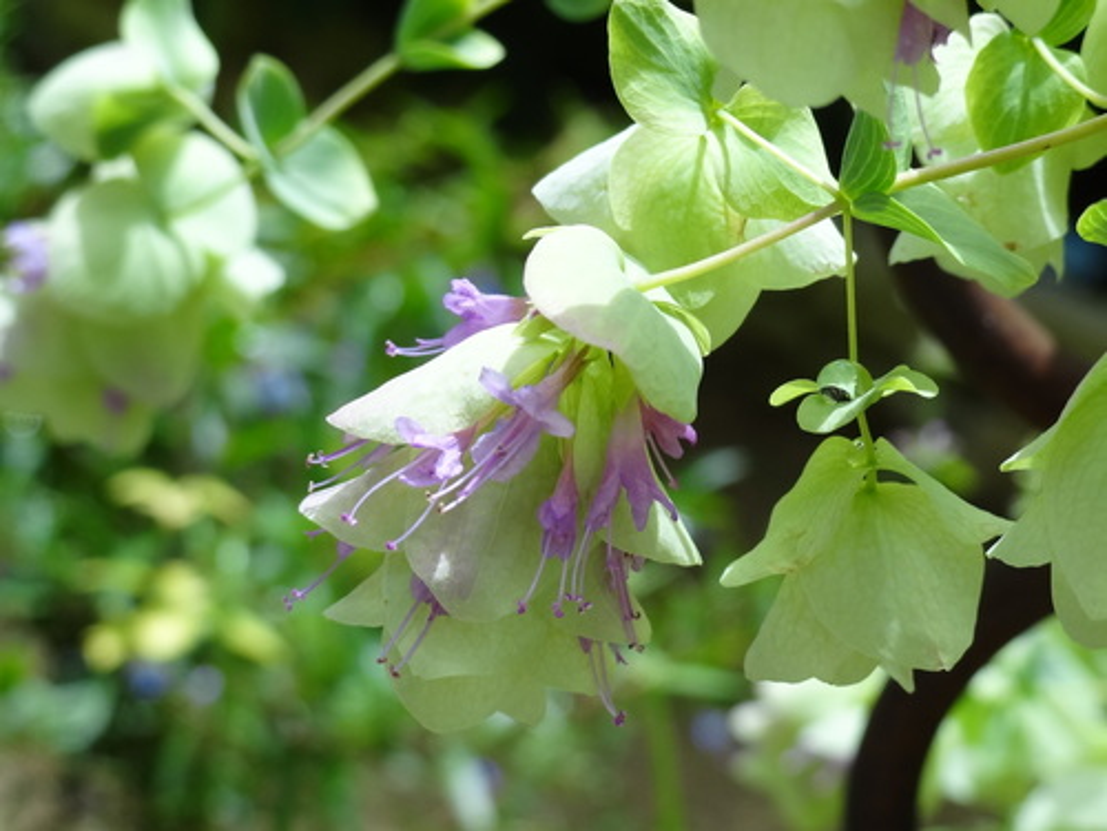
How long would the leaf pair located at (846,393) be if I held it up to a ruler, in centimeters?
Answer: My estimate is 1.6 centimeters.
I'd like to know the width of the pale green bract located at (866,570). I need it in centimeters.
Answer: Roughly 2.4 centimeters.
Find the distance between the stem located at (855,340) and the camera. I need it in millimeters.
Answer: 229 millimeters, roughly.
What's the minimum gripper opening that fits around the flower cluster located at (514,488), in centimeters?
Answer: The flower cluster located at (514,488): about 3.8 centimeters.
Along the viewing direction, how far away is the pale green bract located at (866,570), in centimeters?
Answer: 23.1 centimeters from the camera.
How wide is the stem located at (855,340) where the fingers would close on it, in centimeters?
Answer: Around 0.1 centimeters, I'd say.
